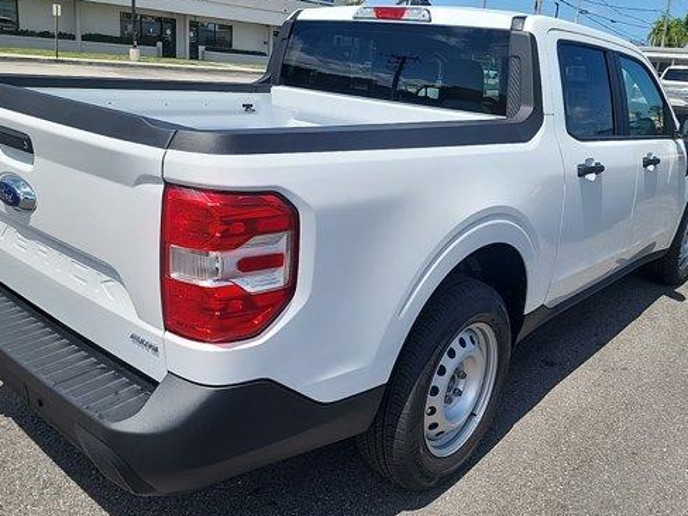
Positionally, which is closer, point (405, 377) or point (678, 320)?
point (405, 377)

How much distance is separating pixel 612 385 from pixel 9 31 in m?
40.9

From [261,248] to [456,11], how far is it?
6.82ft

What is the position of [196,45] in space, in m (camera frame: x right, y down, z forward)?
(-9.78, -14.13, 44.83)

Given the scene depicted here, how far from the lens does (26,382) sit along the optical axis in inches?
88.5

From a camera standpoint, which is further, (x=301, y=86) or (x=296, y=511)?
(x=301, y=86)

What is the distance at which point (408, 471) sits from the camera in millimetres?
2627

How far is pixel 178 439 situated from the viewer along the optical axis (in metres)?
1.91

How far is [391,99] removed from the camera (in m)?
3.56

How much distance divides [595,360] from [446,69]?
2076 millimetres

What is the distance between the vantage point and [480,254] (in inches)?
112

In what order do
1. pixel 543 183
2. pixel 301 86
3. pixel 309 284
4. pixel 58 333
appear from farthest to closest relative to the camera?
pixel 301 86
pixel 543 183
pixel 58 333
pixel 309 284

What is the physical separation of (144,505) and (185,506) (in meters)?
0.15

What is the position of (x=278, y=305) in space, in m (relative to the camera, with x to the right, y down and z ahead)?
(-0.19, 0.13, 1.95)

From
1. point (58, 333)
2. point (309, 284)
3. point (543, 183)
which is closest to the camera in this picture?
point (309, 284)

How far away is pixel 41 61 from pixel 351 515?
28.6m

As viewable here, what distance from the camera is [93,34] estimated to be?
39.8 metres

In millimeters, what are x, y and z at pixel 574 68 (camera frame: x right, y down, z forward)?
(1197, -985, 3399)

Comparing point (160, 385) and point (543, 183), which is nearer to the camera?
point (160, 385)

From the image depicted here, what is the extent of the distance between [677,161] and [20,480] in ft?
14.1

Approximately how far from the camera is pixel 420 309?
2412mm

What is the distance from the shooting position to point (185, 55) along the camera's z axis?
44241 millimetres

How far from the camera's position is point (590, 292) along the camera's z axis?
387 cm
